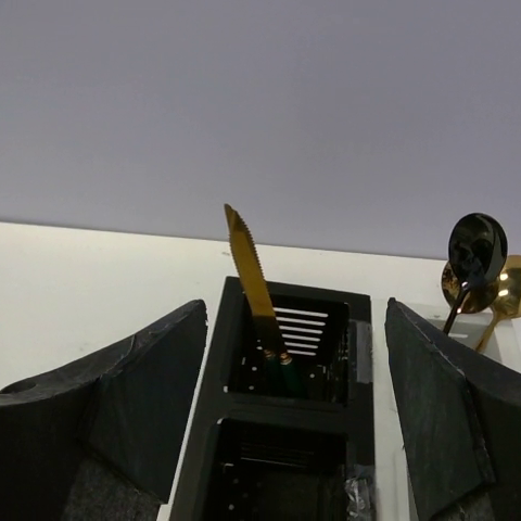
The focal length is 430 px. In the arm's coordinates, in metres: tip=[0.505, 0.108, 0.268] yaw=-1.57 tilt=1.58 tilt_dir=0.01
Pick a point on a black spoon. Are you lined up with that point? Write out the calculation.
Black spoon: at (478, 244)
Spot straight below the gripper: (275, 441)
Error right in the picture ≈ 0.118 m
Error up in the picture ≈ 0.099 m
Picture right, in the arm's axes = (cos(yaw), sin(yaw)) = (cos(-1.57), sin(-1.57)) = (0.001, -1.000)
Picture up, in the arm's axes = (-sin(yaw), cos(yaw)) = (1.000, 0.001)
Move = error right × picture right + error up × picture up = 0.118 × (0.001, -1.000) + 0.099 × (1.000, 0.001) = (0.099, -0.118) m
Target = tip + move = (0.505, 0.108) + (0.099, -0.118) = (0.604, -0.010) m
Length of the move = √(0.099² + (-0.118)²) = 0.154 m
Lined up (within 0.02 m)? 0.154 ≥ 0.02, so no
